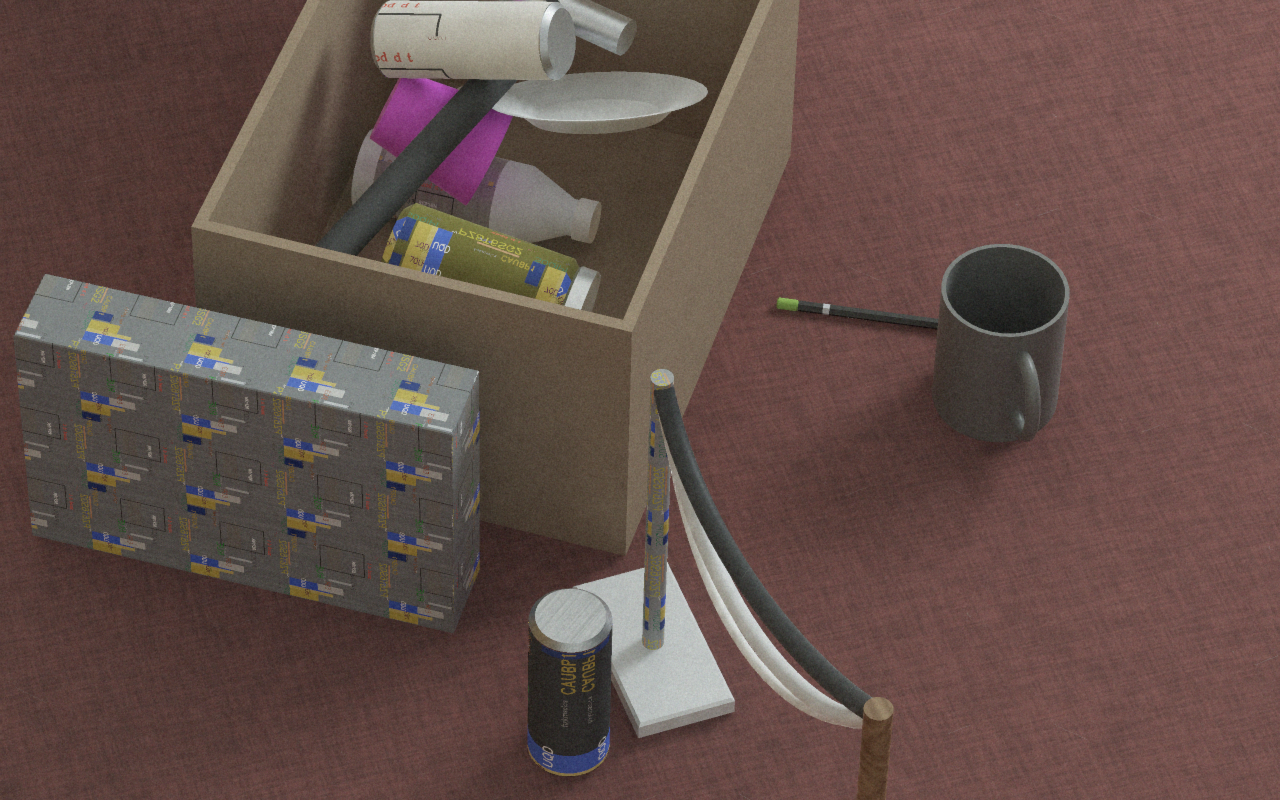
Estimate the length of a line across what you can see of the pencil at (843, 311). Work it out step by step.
Actual size ≈ 11.2 cm
Edges: (777, 303), (937, 324)
Size in the image = √((937 - 777)² + (324 - 303)²) = 161 px
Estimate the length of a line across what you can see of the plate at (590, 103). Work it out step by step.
Actual size ≈ 14.0 cm
Edges: (497, 103), (696, 103)
Size in the image = 696 - 497 = 199 px
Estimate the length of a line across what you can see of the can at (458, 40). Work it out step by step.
Actual size ≈ 14.1 cm
Edges: (370, 40), (575, 40)
Size in the image = 575 - 370 = 205 px
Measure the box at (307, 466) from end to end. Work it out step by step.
Actual size ≈ 30.6 cm
Edges: (20, 402), (478, 504)
Size in the image = √((478 - 20)² + (504 - 402)²) = 469 px
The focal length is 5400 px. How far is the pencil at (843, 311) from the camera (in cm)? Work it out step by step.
Distance from the camera = focal length · actual size / size in the image = 5400 · 11.2 / 161 = 375.7 cm
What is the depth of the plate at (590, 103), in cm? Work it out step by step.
Distance from the camera = focal length · actual size / size in the image = 5400 · 14.0 / 199 = 379.9 cm
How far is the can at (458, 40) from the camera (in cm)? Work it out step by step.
Distance from the camera = focal length · actual size / size in the image = 5400 · 14.1 / 205 = 371.4 cm
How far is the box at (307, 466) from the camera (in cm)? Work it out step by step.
Distance from the camera = focal length · actual size / size in the image = 5400 · 30.6 / 469 = 352.3 cm
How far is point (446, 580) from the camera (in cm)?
353.2
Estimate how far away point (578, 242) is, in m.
3.81
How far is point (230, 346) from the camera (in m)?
3.47
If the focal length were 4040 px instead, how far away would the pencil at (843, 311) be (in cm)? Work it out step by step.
Distance from the camera = focal length · actual size / size in the image = 4040 · 11.2 / 161 = 281.0 cm
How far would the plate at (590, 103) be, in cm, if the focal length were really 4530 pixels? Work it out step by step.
Distance from the camera = focal length · actual size / size in the image = 4530 · 14.0 / 199 = 318.7 cm
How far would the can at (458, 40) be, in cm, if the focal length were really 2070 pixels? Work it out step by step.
Distance from the camera = focal length · actual size / size in the image = 2070 · 14.1 / 205 = 142.4 cm
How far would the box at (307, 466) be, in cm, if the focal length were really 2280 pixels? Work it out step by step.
Distance from the camera = focal length · actual size / size in the image = 2280 · 30.6 / 469 = 148.8 cm
